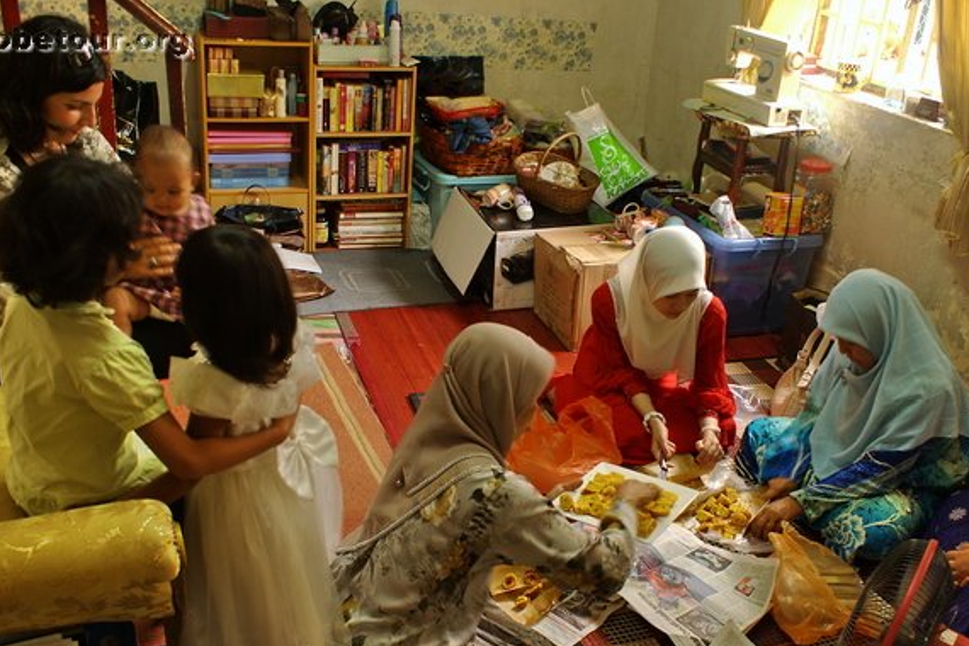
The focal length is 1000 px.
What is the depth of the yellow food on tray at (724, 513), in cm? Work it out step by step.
Edges: (693, 513), (755, 513)
True size ≈ 17.6 cm
Size in pixels = 755 − 693 = 62 px
Depth = focal length × true size / size in pixels = 1000 × 17.6 / 62 = 283.9 cm
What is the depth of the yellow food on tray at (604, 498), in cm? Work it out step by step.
Edges: (559, 495), (659, 525)
True size ≈ 28.6 cm
Size in pixels = √((659 − 559)² + (525 − 495)²) = 104 px
Depth = focal length × true size / size in pixels = 1000 × 28.6 / 104 = 275.0 cm
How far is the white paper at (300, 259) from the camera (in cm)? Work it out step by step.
Edges: (273, 243), (322, 273)
True size ≈ 23.7 cm
Size in pixels = √((322 − 273)² + (273 − 243)²) = 57 px
Depth = focal length × true size / size in pixels = 1000 × 23.7 / 57 = 415.8 cm
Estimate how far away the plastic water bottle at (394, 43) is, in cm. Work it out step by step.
Edges: (393, 16), (394, 66)
True size ≈ 22.9 cm
Size in pixels = √((394 − 393)² + (66 − 16)²) = 50 px
Depth = focal length × true size / size in pixels = 1000 × 22.9 / 50 = 458.0 cm
